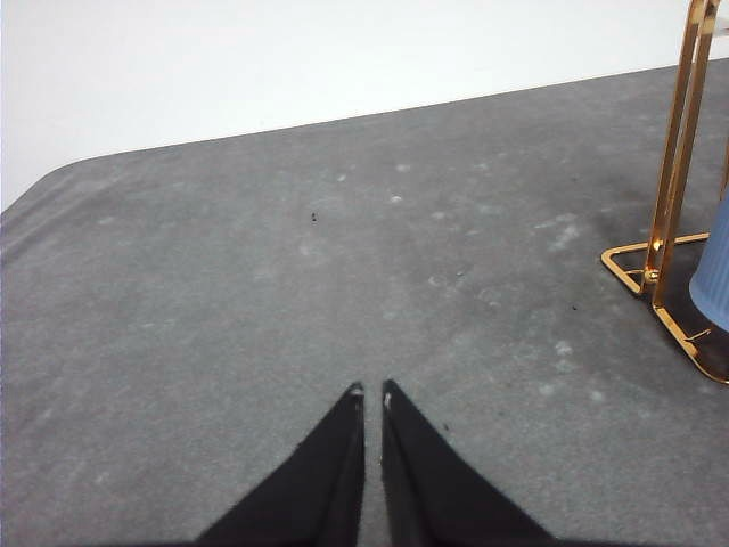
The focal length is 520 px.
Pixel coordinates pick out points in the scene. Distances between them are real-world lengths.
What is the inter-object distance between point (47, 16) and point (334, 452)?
70.6 cm

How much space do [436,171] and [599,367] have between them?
28.9 cm

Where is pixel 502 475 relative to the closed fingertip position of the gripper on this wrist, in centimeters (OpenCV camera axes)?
(5.7, 6.1, 11.0)

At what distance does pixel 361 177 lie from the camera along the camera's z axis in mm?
530

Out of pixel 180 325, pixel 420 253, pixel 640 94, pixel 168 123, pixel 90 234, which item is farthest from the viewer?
pixel 168 123

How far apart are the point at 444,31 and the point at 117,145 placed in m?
0.448

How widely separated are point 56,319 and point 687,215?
1.561 ft

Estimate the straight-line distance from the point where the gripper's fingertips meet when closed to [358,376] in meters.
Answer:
0.176

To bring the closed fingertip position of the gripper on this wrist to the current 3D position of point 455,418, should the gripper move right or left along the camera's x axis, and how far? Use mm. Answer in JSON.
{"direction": "right", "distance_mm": 41}

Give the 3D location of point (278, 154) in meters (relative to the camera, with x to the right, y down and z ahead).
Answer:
(-0.113, -0.143, 0.620)

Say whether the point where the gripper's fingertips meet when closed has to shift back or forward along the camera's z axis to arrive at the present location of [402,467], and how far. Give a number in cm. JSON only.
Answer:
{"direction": "back", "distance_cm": 3.6}

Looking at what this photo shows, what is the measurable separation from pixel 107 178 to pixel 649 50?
0.716 meters

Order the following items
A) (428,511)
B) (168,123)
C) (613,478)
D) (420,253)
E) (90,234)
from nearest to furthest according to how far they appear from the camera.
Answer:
(428,511) → (613,478) → (420,253) → (90,234) → (168,123)

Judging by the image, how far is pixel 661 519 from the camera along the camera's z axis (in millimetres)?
208

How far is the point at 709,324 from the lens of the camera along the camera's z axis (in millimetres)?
294

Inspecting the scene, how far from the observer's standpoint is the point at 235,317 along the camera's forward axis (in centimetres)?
35.8

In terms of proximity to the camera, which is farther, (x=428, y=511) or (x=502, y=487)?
(x=502, y=487)

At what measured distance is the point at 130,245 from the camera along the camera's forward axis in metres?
0.468

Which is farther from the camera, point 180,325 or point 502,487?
point 180,325

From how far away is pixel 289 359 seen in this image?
31.5cm

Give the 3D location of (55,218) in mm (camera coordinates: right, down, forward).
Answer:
(-331, -58, 541)

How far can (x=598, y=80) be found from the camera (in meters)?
0.692

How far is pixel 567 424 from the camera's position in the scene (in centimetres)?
25.1

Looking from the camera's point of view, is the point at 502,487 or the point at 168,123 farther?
the point at 168,123

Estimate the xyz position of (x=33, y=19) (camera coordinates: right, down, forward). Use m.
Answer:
(-0.392, -0.294, 0.595)

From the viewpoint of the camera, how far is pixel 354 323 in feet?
1.101

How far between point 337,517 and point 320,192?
0.447 m
